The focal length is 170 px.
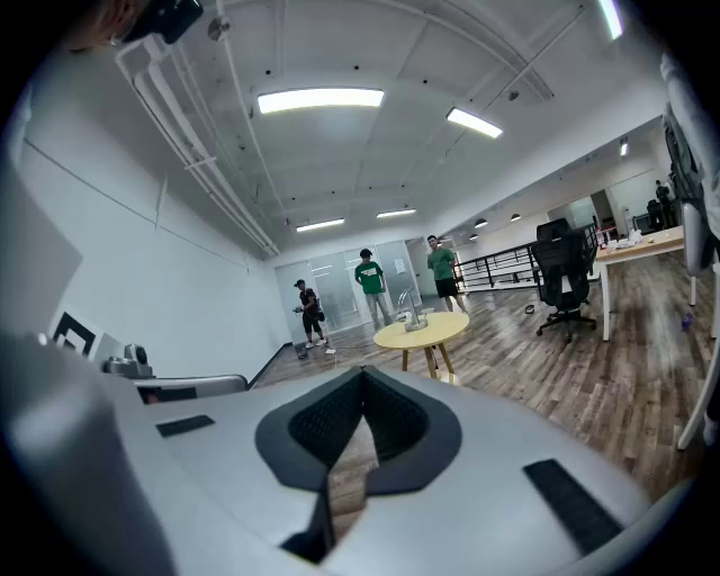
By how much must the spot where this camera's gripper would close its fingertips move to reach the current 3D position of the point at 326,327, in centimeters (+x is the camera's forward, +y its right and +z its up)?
(510.4, -102.2, -129.9)

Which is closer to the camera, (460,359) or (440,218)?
(460,359)

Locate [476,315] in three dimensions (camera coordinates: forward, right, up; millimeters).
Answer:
(2830, 2219, -579)

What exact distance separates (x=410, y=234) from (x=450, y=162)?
9.139ft

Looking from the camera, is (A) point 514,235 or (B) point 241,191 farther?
(A) point 514,235

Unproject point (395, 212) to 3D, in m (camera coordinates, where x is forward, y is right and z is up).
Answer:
(4.579, 1.028, 2.090)

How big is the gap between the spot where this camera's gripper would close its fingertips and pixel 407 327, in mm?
1010

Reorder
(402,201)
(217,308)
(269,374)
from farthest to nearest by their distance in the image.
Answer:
(402,201) > (269,374) > (217,308)

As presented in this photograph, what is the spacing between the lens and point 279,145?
7.889ft

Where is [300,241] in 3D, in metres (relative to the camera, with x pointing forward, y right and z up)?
(5.315, -1.918, 1.438)

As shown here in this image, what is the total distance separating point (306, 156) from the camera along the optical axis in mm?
2846

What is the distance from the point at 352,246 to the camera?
5.592m

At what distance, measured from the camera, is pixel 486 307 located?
9.957ft

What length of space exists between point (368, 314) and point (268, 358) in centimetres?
321.4

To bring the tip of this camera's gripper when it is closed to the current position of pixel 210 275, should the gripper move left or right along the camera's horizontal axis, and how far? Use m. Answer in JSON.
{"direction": "left", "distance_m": 2.276}

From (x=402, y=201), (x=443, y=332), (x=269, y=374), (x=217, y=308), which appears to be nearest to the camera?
(x=443, y=332)

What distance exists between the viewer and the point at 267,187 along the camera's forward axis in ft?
10.882

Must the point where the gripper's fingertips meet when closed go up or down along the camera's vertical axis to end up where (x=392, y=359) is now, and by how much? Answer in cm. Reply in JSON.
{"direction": "down", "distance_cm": 100.9}

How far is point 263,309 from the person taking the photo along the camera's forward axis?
157.85 inches

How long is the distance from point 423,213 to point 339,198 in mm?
3214

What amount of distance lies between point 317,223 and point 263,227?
1850 millimetres

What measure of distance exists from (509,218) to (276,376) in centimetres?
791.7

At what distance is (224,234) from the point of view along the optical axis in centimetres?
274.6

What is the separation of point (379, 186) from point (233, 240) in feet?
13.565

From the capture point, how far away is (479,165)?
3136 mm

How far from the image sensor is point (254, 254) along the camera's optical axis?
4.276 m

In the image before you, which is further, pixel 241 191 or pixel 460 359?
pixel 241 191
